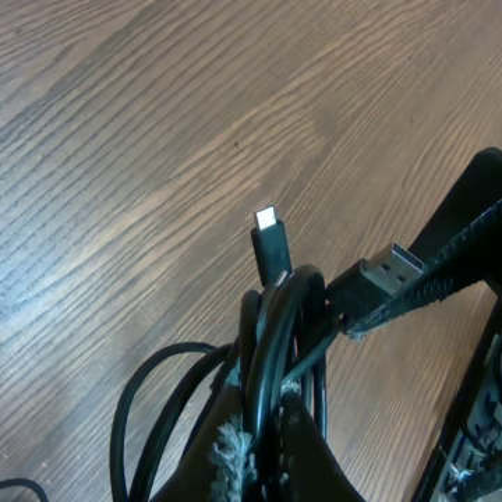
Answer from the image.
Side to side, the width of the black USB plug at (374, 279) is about 1.5 centimetres.
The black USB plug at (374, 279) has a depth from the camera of 14.8 centimetres.
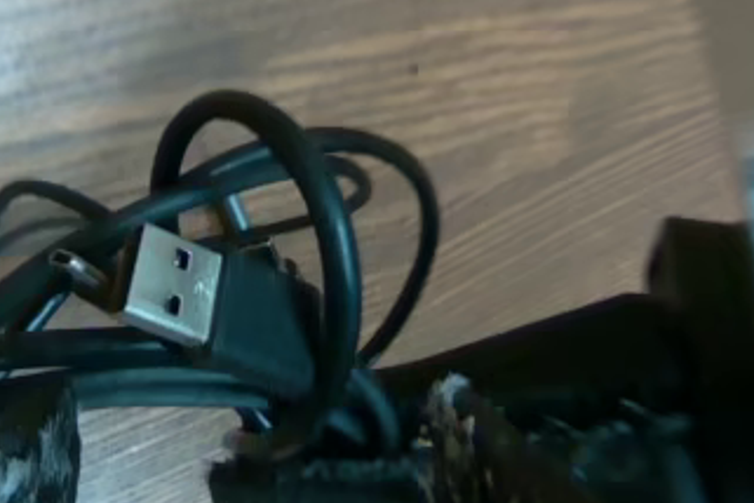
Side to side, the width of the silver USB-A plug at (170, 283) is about 1.5 centimetres.
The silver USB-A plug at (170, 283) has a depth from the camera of 12.1 centimetres.
